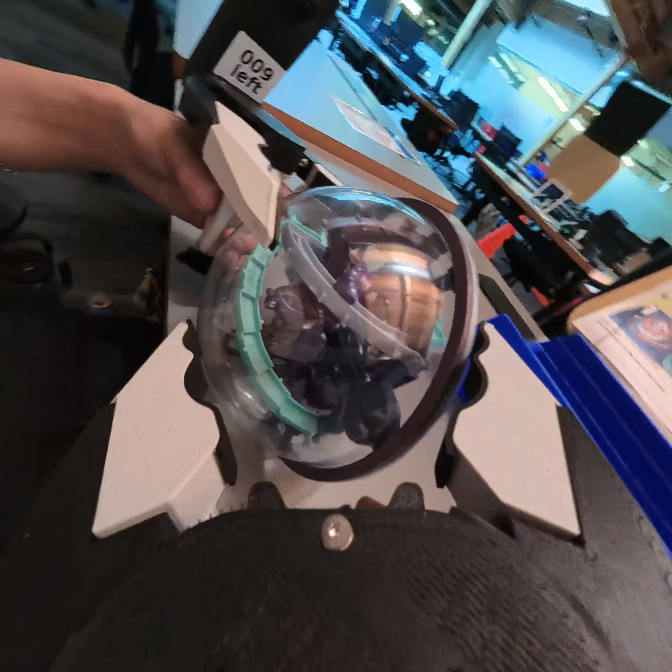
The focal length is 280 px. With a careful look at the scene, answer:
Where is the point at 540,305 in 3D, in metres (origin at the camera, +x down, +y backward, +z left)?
(-0.352, -3.202, -2.328)

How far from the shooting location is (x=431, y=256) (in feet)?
0.390

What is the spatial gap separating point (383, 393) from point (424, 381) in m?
0.017

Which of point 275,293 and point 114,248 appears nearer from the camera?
point 275,293

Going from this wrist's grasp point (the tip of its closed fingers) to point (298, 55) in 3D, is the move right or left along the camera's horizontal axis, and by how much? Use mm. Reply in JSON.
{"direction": "left", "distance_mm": 25}

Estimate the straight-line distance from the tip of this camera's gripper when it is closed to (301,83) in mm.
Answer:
872

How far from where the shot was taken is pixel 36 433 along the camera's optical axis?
0.613 feet

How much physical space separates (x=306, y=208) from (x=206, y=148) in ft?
0.164

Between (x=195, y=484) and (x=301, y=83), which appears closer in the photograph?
(x=195, y=484)

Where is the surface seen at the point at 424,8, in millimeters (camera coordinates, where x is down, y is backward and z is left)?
(-5704, -4917, -1535)

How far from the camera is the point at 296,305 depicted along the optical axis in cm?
11.4

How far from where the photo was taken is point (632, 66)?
485.3 centimetres

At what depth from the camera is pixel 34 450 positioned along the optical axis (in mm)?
184

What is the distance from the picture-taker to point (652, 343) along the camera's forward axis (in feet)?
1.257

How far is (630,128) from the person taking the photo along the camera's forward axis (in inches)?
52.99

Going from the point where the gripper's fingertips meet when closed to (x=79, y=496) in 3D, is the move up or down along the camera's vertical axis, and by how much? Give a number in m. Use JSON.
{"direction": "down", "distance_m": 0.048}

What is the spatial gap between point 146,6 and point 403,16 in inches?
233.09

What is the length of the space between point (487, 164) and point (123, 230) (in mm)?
2214

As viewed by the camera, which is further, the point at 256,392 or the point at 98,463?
the point at 256,392

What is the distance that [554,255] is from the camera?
1664mm

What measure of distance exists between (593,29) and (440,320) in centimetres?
801.0

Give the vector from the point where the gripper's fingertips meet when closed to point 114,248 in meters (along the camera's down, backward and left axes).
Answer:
(-0.310, -0.889, 0.818)

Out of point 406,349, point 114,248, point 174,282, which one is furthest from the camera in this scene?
point 114,248

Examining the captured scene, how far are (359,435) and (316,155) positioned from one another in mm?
612

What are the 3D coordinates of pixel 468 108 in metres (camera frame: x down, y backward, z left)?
(-2.795, -3.461, -1.622)

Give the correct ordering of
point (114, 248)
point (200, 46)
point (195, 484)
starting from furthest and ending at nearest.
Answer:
point (114, 248)
point (200, 46)
point (195, 484)

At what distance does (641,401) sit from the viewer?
1.188ft
